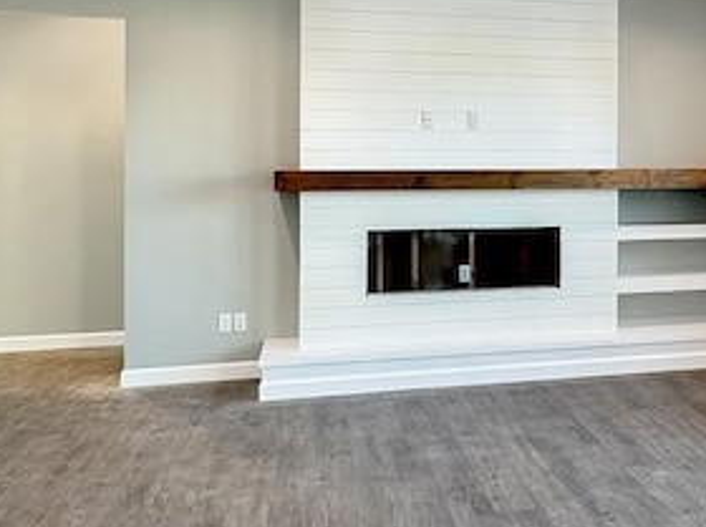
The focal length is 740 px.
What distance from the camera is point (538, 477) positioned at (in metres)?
3.32

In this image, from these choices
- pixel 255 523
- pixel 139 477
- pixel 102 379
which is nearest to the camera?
pixel 255 523

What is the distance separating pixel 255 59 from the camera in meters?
4.99

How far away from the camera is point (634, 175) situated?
473cm

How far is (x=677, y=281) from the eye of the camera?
4.92 meters

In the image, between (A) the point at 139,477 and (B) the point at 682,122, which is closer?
(A) the point at 139,477

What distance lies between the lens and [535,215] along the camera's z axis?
490 cm

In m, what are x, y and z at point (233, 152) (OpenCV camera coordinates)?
(-0.74, -0.75, 5.06)

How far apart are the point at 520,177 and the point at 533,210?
0.30 m

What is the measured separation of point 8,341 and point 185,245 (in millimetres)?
1959

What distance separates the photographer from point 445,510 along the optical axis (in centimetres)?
309

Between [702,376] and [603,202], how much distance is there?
4.39 feet

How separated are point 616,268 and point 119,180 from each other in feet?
12.6

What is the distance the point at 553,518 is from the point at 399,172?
97.2 inches

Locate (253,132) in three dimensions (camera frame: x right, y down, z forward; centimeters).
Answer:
(-61, -89, 505)

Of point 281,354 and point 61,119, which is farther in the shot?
point 61,119

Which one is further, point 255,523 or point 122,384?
point 122,384

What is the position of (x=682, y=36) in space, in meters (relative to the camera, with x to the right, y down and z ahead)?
(2.48, -1.71, 5.04)

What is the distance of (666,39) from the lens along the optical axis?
16.5 feet

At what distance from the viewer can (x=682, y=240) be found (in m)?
5.16

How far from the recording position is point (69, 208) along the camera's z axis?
6.17 m

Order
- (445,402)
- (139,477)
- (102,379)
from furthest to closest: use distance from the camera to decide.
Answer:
1. (102,379)
2. (445,402)
3. (139,477)

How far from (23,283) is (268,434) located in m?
2.97
